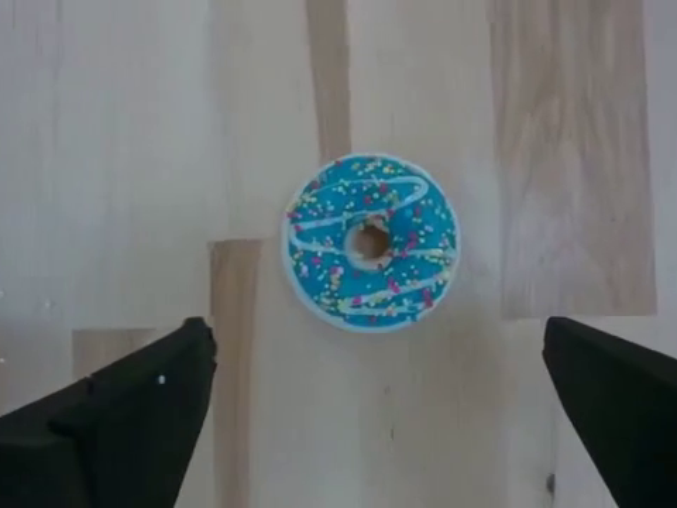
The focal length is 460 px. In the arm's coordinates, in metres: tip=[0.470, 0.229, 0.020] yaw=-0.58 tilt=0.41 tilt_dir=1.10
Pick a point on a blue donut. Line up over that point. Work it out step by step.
Blue donut: pixel (370, 298)
Spot straight below the gripper: (381, 329)
Error right in the image ≈ -0.003 m
Error up in the image ≈ 0.008 m
Image right, in the arm's axes = (cos(yaw), sin(yaw)) = (cos(-0.58), sin(-0.58)) = (0.836, -0.548)
Image up, in the arm's axes = (-sin(yaw), cos(yaw)) = (0.548, 0.836)
Move = error right × image right + error up × image up = -0.003 × (0.836, -0.548) + 0.008 × (0.548, 0.836) = (0.002, 0.008) m
New position = tip + move = (0.470, 0.229) + (0.002, 0.008) = (0.472, 0.237) m
Distance to move = √(0.002² + 0.008²) = 0.008 m
Lined up before moving (within 0.02 m)? 0.008 < 0.02, so yes
